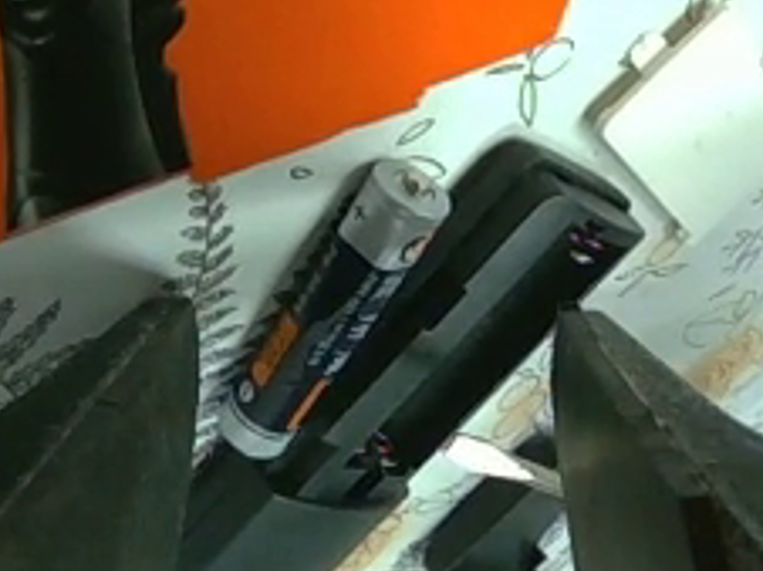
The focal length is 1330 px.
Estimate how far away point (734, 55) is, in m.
0.18
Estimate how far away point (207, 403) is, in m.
0.17
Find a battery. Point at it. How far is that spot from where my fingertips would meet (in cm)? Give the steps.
Where the fingertips would meet: pixel (369, 335), depth ≈ 14.9 cm
Battery: pixel (335, 295), depth ≈ 15.4 cm
Forward = object depth - fingertip depth = 15.4 - 14.9 = 0.5 cm
Right of the fingertips ≈ -0.4 cm
Down from the fingertips ≈ -0.4 cm
Straight-line distance = √(forward² + right² + down²) = √(0.5² + (-0.4)² + (-0.4)²) = 0.8 cm
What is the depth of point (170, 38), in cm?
8.3
